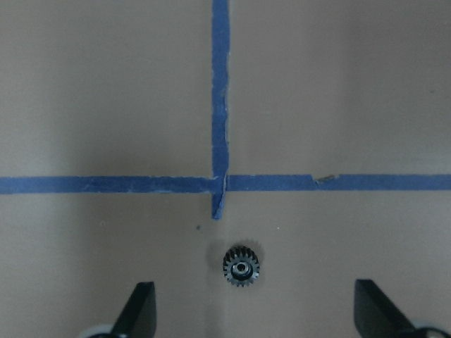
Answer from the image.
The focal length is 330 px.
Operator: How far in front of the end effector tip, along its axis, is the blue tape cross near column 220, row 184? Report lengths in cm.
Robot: About 4.0 cm, forward only.
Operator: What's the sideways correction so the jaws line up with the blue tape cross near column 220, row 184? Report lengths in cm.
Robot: It comes to 1.7 cm left.
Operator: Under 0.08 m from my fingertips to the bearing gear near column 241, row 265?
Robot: Yes
